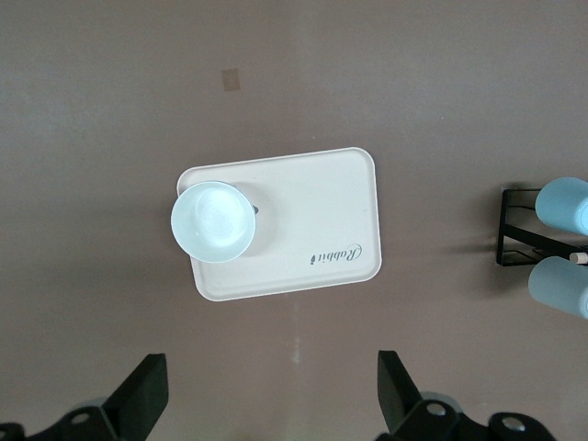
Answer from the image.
the depth at the blue cup at (x=565, y=205) in millimetres? Just the number. 467
What's the length of the vector from the white bowl at (x=213, y=221) to the blue cup at (x=565, y=205) in millimetres? Just the number. 491
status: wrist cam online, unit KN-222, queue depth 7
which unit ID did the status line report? The status line reported unit KN-222.
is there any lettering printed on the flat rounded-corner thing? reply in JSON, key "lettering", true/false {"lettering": true}
How broad is the white bowl at (x=213, y=221) in millimetres? Just the number. 120
Checking: how far is the cream tray at (x=312, y=211) from my camera right now in millimetres? Just the number. 573
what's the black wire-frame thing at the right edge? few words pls a cup rack or holder
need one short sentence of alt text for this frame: Overhead view of a table with a pale tableware setup and a black rack at the right, with dark gripper parts along the bottom edge.
